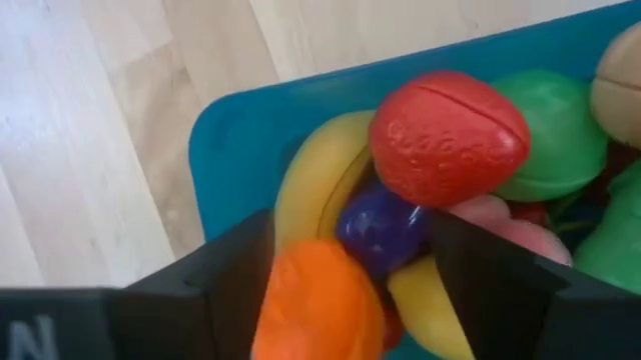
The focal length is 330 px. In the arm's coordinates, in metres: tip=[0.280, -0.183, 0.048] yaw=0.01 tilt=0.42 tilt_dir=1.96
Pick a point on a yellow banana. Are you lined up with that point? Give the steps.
Yellow banana: pixel (311, 190)
Where the gripper would land: (351, 232)
Gap right in the picture ≈ -0.013 m
Gap up in the picture ≈ 0.014 m
Picture right, in the arm's axes = (cos(yaw), sin(yaw)) = (cos(0.01), sin(0.01)) = (1.000, 0.010)
Picture up, in the arm's axes = (-sin(yaw), cos(yaw)) = (-0.010, 1.000)
Move = gap right × picture right + gap up × picture up = -0.013 × (1.000, 0.010) + 0.014 × (-0.010, 1.000) = (-0.013, 0.014) m
Target = tip + move = (0.280, -0.183) + (-0.013, 0.014) = (0.267, -0.169) m
Length of the move = √((-0.013)² + 0.014²) = 0.019 m
Lined up (within 0.02 m)? 0.019 < 0.02, so yes
